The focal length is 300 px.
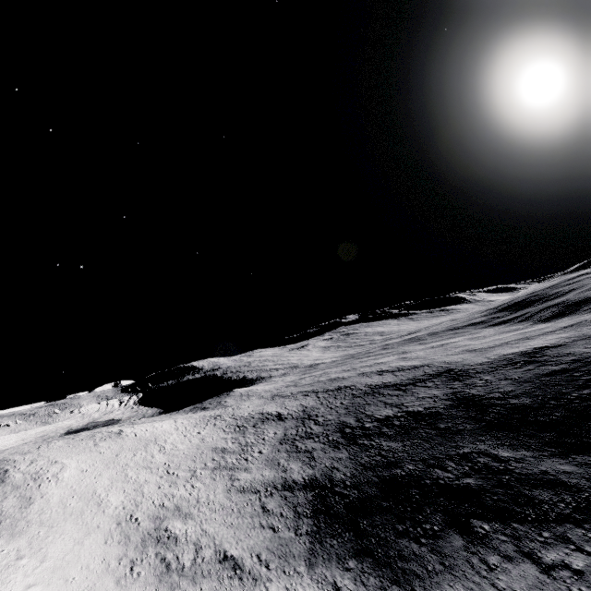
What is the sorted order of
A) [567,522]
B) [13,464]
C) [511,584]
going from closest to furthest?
[511,584]
[567,522]
[13,464]

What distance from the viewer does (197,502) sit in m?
41.8

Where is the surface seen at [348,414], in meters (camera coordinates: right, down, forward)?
(11.51, 25.73, 64.06)

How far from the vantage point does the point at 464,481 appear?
33938 millimetres

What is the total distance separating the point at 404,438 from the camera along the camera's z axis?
47.7m

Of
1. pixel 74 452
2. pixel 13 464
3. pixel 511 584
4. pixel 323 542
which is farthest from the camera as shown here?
pixel 74 452

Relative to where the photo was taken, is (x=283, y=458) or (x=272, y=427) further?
(x=272, y=427)

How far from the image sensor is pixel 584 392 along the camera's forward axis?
40.6 m

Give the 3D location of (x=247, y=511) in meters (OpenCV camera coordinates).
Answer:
(-6.35, 28.80, 39.47)

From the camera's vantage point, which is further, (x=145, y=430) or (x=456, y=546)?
(x=145, y=430)

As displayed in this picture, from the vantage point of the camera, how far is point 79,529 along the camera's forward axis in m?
35.9

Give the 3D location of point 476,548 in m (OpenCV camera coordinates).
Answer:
(15.60, 21.82, 25.53)

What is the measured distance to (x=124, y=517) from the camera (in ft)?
127

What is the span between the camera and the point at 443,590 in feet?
75.9

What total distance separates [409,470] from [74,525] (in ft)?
141

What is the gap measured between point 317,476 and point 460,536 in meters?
21.5

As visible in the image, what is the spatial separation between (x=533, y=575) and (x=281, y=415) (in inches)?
2246

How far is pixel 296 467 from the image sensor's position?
4797 centimetres

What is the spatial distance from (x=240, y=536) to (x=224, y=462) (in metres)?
18.9

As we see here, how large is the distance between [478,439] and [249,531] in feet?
106

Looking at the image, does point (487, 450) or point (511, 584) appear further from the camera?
point (487, 450)

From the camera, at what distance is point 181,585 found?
29.2 metres

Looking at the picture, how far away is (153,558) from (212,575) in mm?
7460
